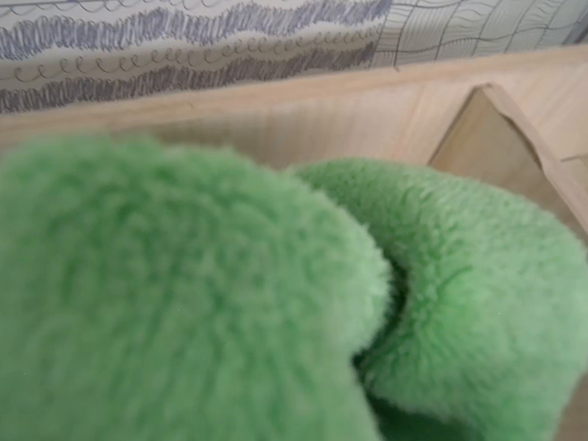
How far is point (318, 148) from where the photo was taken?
164 millimetres

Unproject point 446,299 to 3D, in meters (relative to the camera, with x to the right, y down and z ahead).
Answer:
(0.024, 0.012, 0.060)

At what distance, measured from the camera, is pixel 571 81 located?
19.1 cm

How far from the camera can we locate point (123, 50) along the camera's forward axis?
13.99 inches

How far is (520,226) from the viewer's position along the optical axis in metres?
0.066

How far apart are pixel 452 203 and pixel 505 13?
0.577 metres

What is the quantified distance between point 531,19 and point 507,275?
2.087 feet

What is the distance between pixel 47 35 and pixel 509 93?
35.4 cm

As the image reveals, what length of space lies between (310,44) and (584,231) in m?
0.362

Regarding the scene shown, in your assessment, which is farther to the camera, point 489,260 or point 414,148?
point 414,148

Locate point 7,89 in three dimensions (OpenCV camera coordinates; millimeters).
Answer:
(-257, -111, 345)

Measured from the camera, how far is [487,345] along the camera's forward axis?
6.0cm

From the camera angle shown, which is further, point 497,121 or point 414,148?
point 414,148

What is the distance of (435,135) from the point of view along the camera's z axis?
189 millimetres

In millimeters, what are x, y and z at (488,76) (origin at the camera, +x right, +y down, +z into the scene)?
(87, -61, 168)

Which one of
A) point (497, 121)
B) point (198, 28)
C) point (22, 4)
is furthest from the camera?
point (198, 28)

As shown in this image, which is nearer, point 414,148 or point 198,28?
point 414,148

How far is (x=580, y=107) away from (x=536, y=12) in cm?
42.3

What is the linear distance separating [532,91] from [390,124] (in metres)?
0.081

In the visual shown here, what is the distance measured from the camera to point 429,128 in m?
0.181

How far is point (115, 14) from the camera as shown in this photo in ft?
1.077

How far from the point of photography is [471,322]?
2.35 inches

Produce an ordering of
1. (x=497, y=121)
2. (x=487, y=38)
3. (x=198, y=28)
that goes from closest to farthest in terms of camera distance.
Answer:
1. (x=497, y=121)
2. (x=198, y=28)
3. (x=487, y=38)
